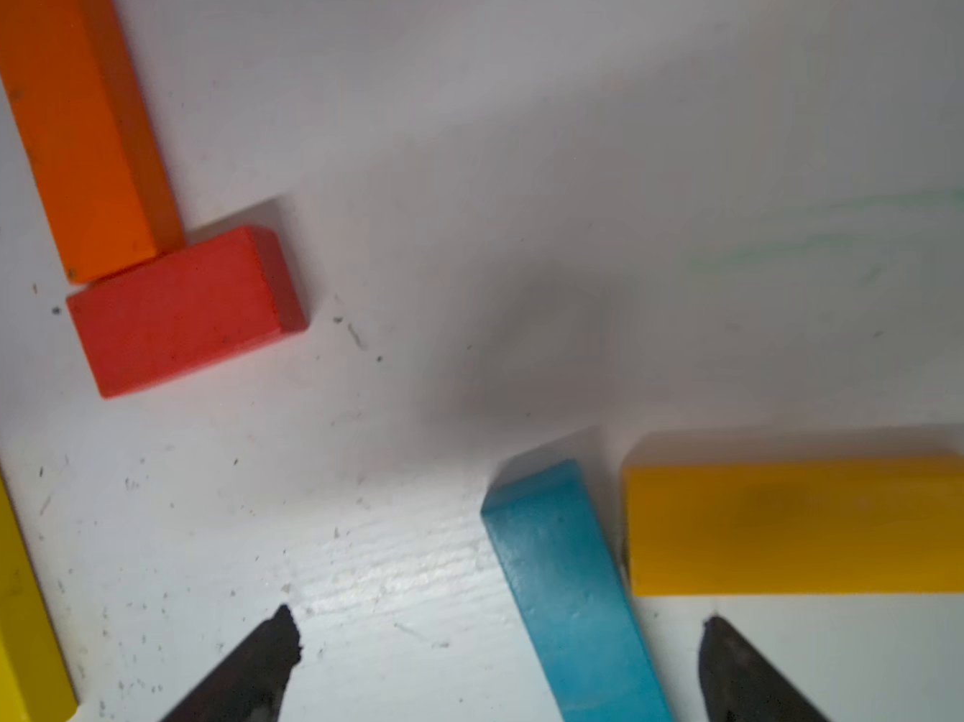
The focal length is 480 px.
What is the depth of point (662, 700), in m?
0.138
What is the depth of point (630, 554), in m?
0.134
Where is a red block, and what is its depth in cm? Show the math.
Pixel: (194, 308)
Edge pixels: (83, 349), (288, 272)
Size in the image = √((288 − 83)² + (349 − 272)²) = 219 px
True size ≈ 6.2 cm
Depth = focal length × true size ÷ size in the image = 480 × 6.2 ÷ 219 = 13.6 cm
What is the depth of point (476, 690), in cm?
15.6
